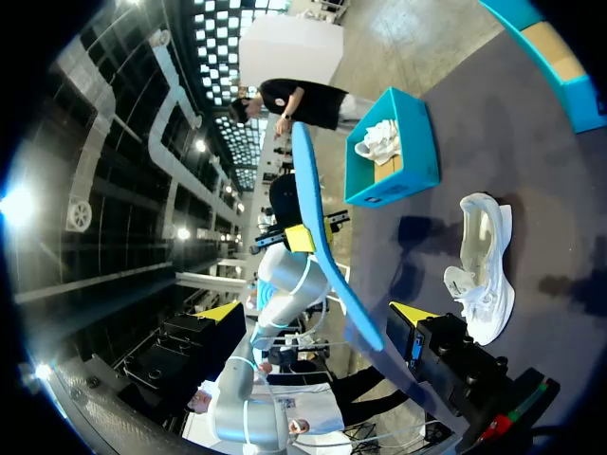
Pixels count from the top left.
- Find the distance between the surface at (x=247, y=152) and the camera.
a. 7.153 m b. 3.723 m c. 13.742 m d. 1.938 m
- a
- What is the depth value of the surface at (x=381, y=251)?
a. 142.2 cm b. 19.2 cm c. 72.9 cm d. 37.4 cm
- c
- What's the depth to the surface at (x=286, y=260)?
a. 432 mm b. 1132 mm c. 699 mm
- a
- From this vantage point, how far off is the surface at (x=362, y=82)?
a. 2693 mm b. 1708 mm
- a
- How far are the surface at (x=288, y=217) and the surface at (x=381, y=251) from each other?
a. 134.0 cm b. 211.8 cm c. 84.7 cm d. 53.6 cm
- d
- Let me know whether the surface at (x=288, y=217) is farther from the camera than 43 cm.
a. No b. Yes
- a
